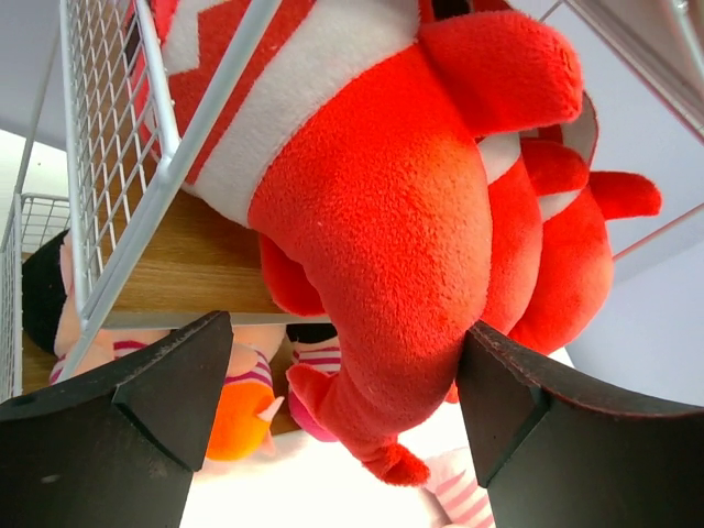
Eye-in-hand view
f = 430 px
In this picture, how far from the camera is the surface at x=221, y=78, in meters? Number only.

0.084

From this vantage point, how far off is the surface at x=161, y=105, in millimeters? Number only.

102

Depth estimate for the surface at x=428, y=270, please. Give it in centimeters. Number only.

11.1

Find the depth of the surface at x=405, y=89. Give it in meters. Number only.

0.112

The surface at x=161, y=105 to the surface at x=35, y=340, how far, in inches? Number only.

11.1

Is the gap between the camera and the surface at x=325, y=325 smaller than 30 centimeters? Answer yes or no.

no

